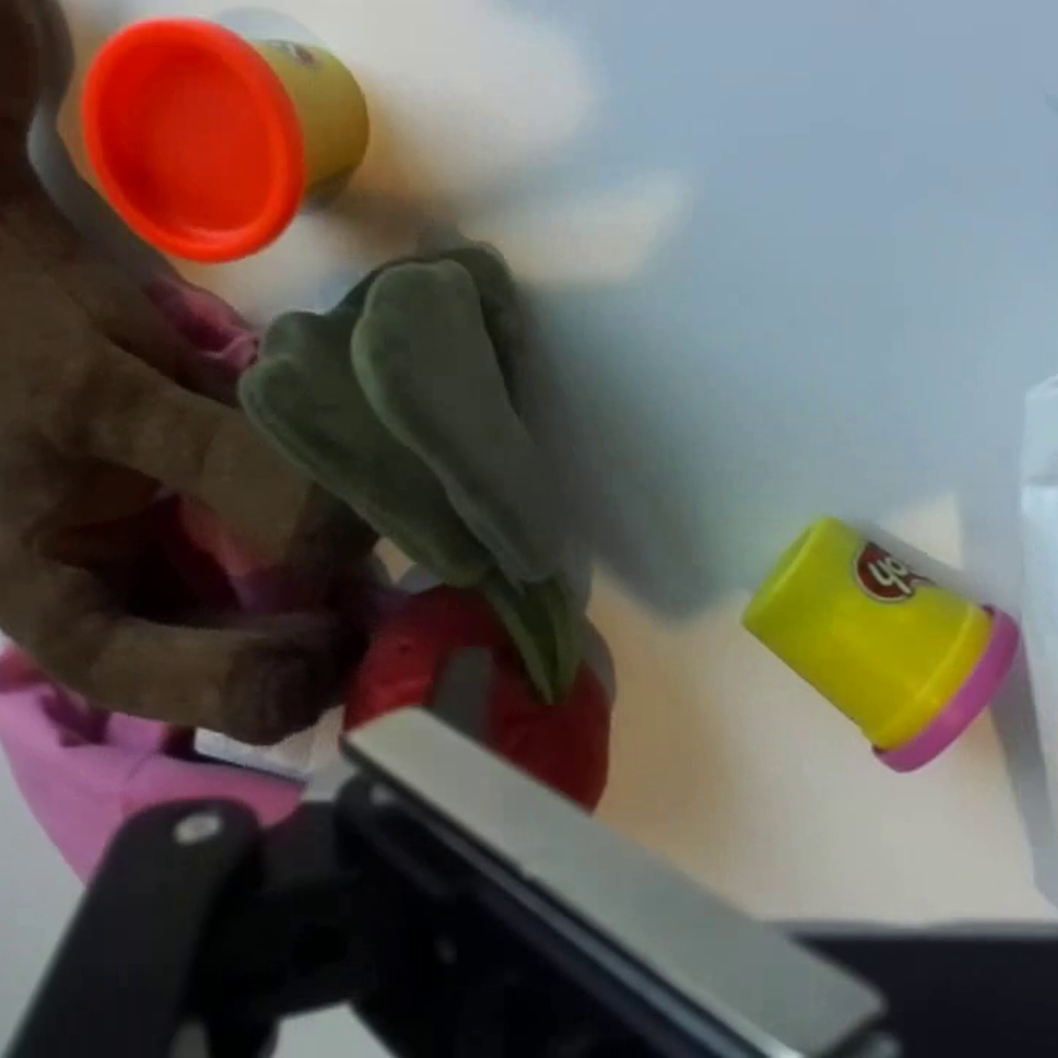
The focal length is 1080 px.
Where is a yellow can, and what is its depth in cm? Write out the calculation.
Position in the image: (860, 639)
Opposite edges: (792, 542), (975, 718)
Apparent size = sqrt((975 - 792)**2 + (718 - 542)**2) = 254 px
True size ~ 6.1 cm
Depth = focal length * true size / apparent size = 1080 * 6.1 / 254 = 25.9 cm
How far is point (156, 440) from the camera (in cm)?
27.0
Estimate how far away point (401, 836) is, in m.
0.105
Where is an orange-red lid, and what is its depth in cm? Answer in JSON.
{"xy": [194, 138], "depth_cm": 24.3}
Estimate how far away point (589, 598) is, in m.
0.332
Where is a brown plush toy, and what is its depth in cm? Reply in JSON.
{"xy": [62, 366], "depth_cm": 26.6}
